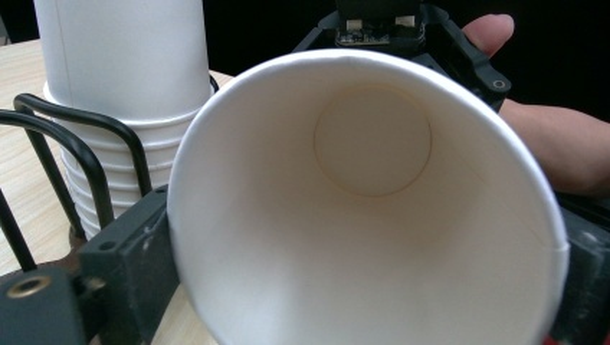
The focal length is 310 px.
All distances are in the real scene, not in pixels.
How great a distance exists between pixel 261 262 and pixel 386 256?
0.04 metres

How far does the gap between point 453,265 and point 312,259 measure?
0.04 metres

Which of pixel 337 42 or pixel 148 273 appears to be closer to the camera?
pixel 148 273

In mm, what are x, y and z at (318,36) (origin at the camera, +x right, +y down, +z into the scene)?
(9, -82, 188)

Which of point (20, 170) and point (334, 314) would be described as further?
point (20, 170)

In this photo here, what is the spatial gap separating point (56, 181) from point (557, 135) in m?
0.42

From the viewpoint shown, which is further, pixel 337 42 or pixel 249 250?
pixel 337 42

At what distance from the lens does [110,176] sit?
173 mm

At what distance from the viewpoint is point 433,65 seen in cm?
16.4

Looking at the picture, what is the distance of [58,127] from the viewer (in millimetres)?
132

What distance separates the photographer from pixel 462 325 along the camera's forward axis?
7.2cm

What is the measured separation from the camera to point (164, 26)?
14.5cm

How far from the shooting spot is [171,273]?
0.242 feet

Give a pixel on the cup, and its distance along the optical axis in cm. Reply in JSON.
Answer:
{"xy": [367, 216], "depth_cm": 12.6}

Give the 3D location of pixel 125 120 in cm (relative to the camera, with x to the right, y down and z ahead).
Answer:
(-8.9, -2.6, 15.5)

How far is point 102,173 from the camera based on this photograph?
0.14m

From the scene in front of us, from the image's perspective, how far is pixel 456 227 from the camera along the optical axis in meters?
0.09

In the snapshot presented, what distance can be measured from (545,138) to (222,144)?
1.128 feet
